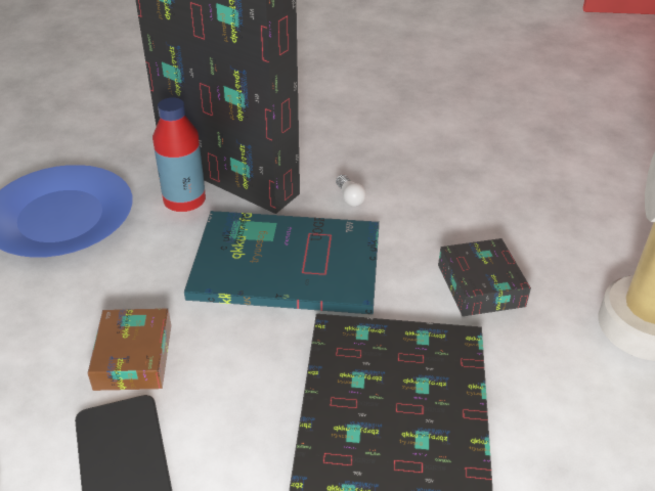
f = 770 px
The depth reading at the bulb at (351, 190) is 0.95 metres.
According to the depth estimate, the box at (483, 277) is 0.83 metres from the camera.
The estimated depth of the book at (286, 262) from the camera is 0.87 metres.
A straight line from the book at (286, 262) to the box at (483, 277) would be 0.22 metres long.
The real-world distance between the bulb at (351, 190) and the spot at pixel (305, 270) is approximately 0.14 metres.
